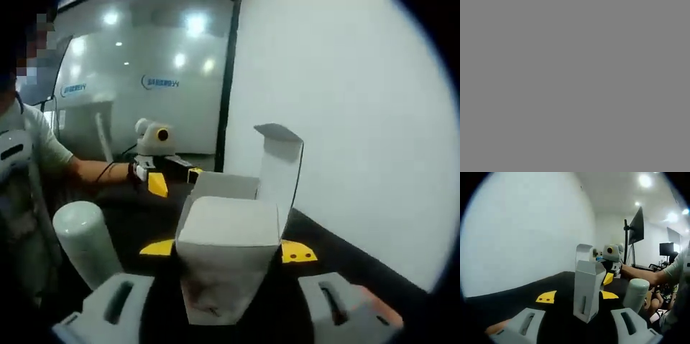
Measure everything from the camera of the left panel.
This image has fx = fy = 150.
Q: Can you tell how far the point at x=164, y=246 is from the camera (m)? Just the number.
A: 0.088
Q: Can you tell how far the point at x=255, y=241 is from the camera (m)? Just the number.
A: 0.078
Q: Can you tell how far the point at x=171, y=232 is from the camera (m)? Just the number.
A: 0.322
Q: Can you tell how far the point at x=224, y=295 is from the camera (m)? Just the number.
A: 0.085
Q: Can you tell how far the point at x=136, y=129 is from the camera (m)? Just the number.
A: 0.244
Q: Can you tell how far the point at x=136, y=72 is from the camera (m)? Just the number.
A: 0.630
